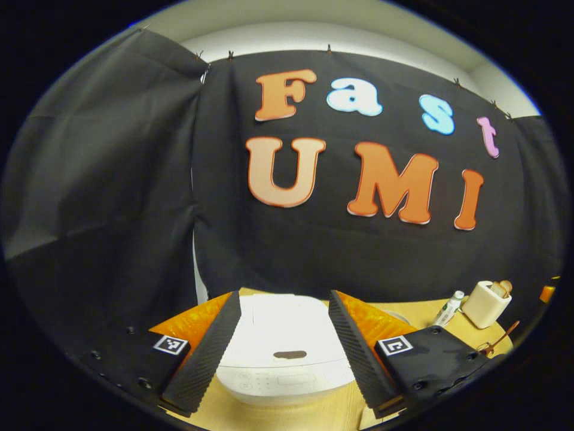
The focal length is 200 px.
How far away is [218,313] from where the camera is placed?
0.106m

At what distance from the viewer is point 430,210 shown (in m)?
0.602

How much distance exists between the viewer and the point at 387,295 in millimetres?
698

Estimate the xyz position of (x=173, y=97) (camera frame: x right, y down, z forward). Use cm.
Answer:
(-49.0, -58.5, 57.0)

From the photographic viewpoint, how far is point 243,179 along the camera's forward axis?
80.3 centimetres

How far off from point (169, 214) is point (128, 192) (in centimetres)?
23.7

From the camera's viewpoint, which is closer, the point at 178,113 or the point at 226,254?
the point at 178,113

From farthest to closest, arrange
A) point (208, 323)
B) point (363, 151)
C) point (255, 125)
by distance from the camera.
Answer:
point (255, 125) → point (363, 151) → point (208, 323)

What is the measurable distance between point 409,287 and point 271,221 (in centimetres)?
70.0

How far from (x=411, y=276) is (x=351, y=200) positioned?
46.5 cm

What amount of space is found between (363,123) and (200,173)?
2.452 ft

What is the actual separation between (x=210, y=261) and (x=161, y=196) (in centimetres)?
44.7

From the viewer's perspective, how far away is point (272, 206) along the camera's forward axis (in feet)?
2.496

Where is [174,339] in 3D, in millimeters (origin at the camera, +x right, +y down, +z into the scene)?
(-58, 72, 65)

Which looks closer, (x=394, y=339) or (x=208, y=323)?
(x=394, y=339)

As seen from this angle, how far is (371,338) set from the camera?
76 mm

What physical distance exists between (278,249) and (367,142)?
0.601 m

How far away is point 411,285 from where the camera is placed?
26.16 inches

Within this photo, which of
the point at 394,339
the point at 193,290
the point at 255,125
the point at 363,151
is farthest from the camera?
the point at 193,290

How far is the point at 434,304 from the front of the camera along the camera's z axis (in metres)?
0.571

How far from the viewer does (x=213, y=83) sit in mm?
726

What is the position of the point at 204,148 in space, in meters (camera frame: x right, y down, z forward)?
(-0.387, -0.360, 0.787)

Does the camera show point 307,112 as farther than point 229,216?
No
